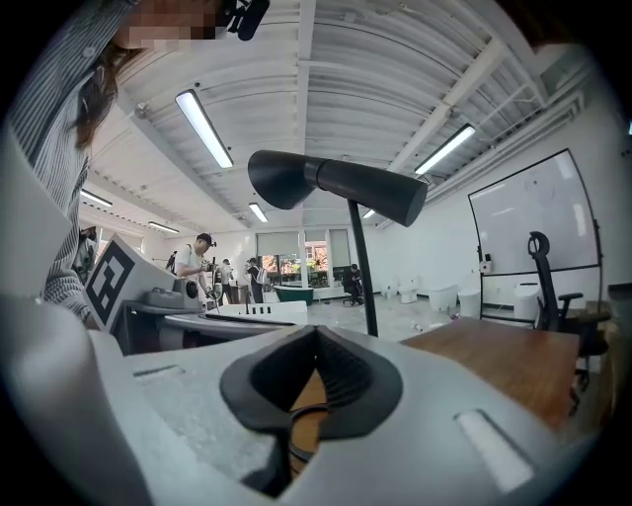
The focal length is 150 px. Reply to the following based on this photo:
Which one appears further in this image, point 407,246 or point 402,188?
point 407,246

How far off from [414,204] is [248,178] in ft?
10.656

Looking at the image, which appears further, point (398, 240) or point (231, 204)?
point (398, 240)

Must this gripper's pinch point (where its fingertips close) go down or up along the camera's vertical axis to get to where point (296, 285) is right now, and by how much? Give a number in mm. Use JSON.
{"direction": "down", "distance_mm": 947}

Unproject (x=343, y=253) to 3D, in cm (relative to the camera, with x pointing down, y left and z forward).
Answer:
(0.2, -80.0, 467.3)

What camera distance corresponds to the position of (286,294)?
4.500 m

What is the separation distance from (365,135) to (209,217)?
446.6 cm

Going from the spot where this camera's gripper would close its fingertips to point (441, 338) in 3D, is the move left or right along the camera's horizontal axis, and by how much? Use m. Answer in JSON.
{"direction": "right", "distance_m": 0.530}

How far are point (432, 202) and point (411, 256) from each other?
1.670 m

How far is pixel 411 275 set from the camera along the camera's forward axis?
159.29 inches

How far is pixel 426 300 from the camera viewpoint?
3.325m

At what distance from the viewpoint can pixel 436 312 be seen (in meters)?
2.404

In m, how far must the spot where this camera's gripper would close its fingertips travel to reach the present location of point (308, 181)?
0.206

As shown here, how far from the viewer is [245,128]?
5.042 ft

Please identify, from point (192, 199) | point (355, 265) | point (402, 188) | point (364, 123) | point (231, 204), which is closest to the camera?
point (402, 188)

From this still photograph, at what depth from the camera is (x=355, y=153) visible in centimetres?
223.7

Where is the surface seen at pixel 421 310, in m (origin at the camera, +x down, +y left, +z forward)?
(1.249, -2.246, 2.749)

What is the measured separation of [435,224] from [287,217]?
409.7cm

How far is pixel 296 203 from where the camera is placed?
280 millimetres

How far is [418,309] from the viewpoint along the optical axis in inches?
112.47

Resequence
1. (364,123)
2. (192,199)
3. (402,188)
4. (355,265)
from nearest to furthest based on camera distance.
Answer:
(402,188)
(364,123)
(192,199)
(355,265)

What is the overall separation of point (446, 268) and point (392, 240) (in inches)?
89.30

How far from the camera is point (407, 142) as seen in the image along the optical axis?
1.895 m

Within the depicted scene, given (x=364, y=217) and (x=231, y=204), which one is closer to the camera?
(x=231, y=204)

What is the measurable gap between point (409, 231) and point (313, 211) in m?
2.951

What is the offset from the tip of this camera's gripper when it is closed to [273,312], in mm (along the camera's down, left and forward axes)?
(747, 597, 1778)

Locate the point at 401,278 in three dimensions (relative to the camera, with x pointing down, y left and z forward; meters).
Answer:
(0.811, -2.733, 4.477)
